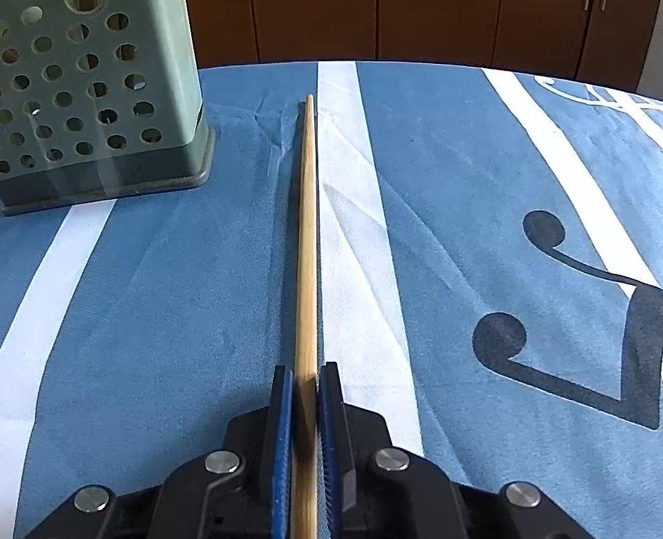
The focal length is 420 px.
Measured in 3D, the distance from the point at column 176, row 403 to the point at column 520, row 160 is 21.0 cm.
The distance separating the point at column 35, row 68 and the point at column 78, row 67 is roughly 2.1 cm.
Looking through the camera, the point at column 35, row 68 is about 13.5 cm away.
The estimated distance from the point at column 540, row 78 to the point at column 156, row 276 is 32.9 cm.
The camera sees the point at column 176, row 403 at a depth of 12.6 cm.
